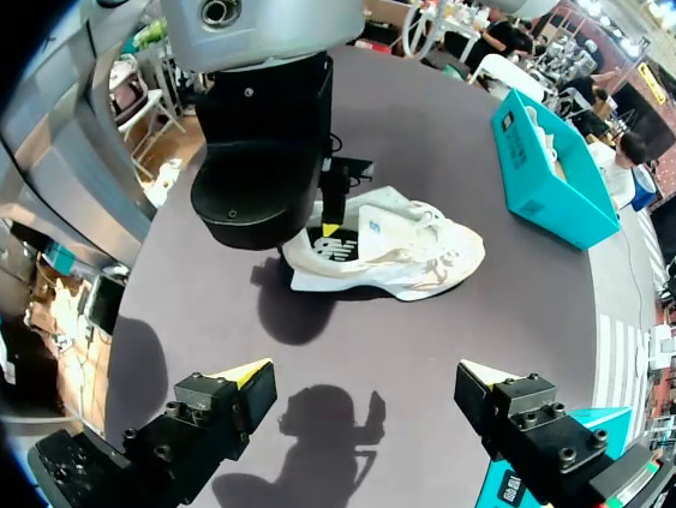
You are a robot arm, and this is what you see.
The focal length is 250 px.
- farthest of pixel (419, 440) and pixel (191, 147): pixel (191, 147)
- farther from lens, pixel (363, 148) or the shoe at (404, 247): pixel (363, 148)
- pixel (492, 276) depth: 0.37 meters
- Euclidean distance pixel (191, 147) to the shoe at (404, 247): 1.72 meters
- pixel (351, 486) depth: 0.23 meters
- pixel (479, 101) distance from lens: 0.62 meters
